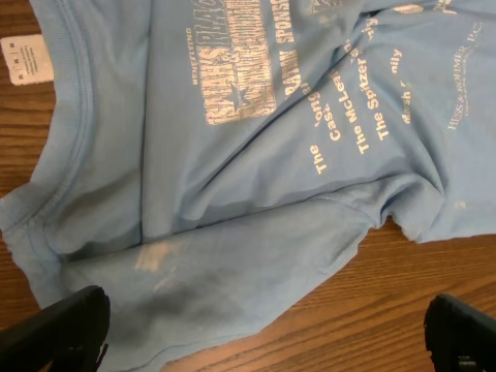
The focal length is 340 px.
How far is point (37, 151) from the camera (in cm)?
20.2
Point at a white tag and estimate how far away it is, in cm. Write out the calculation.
Position in the image: (26, 57)
Endpoints: (23, 35), (31, 83)
Size in the image = √((31 - 23)² + (83 - 35)²) = 49 px
Real size ≈ 2.7 cm
Depth = focal length × real size / size in the image = 340 × 2.7 / 49 = 18.7 cm
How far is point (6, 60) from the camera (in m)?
0.19
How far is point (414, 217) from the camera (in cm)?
28.4
